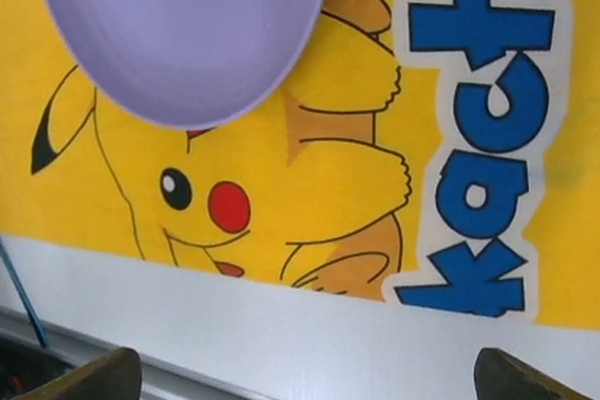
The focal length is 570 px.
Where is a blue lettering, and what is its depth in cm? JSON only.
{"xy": [499, 176], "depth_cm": 28.2}
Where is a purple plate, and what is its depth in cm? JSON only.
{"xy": [186, 21], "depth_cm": 32.7}
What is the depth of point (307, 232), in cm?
34.9
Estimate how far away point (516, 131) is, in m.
0.271
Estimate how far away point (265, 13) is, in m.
0.302
